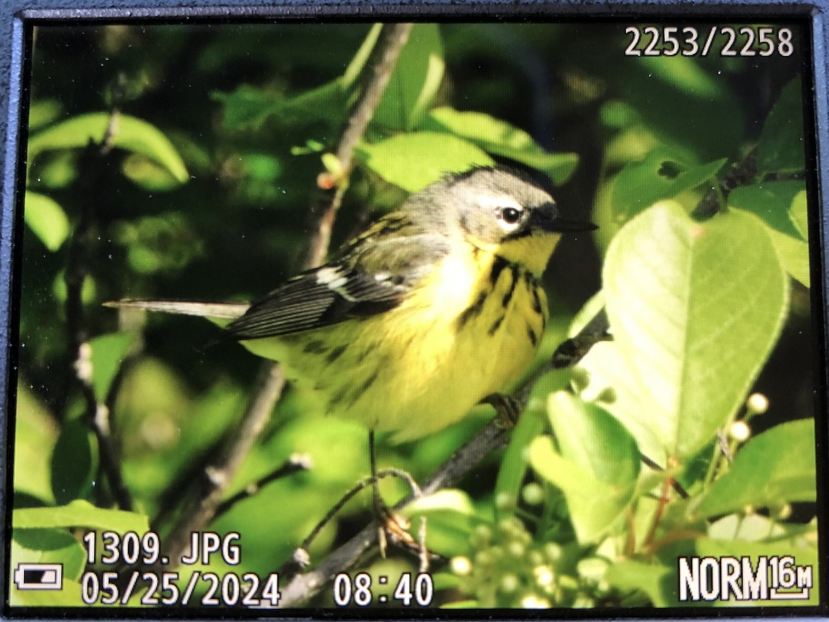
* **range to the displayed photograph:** 3 inches.
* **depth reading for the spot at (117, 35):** 3 inches.
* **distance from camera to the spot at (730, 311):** 3 inches.
